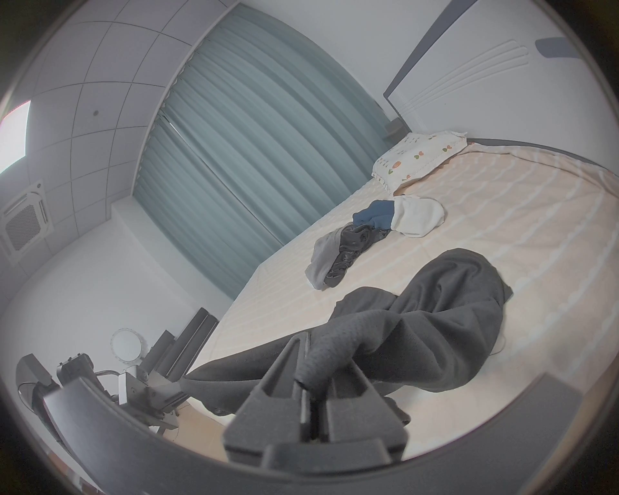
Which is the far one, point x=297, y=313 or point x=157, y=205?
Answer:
point x=157, y=205
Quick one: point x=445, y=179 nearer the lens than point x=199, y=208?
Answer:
Yes
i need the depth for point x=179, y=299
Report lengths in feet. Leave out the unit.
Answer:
7.2
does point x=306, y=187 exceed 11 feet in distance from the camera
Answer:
No
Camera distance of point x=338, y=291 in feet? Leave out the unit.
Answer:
1.7
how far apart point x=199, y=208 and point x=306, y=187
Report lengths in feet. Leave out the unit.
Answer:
4.9
